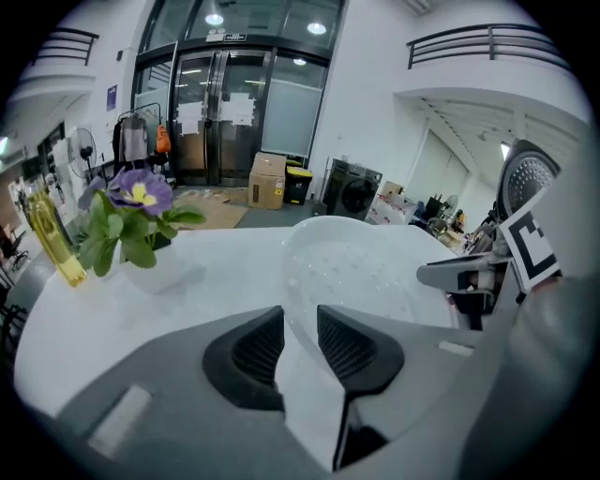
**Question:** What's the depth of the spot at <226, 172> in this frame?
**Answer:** Close to 228.2 cm.

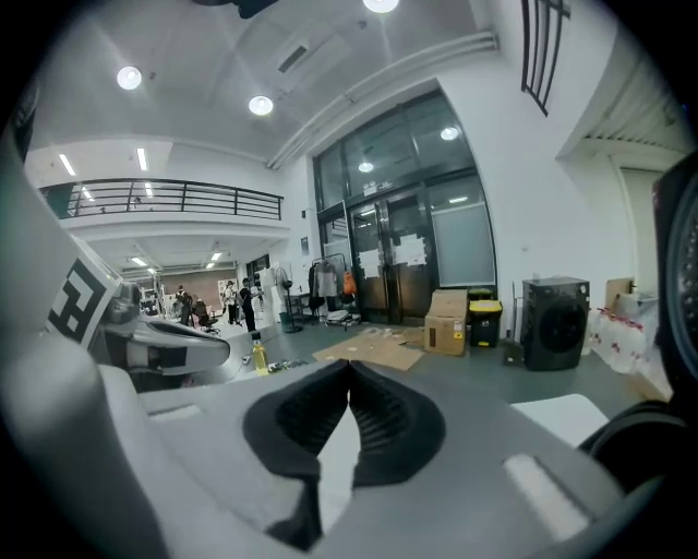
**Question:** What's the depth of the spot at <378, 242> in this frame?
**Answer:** Close to 306.9 cm.

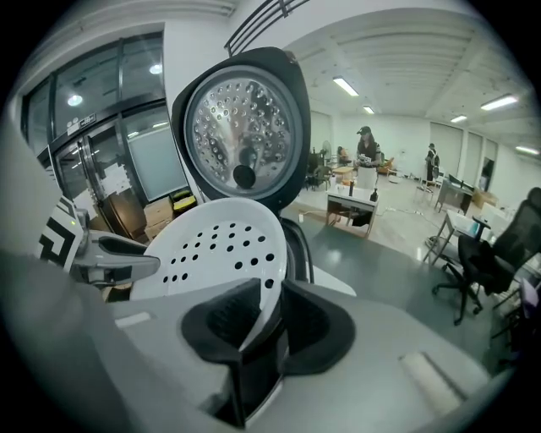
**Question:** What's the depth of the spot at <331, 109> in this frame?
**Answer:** Close to 400.8 cm.

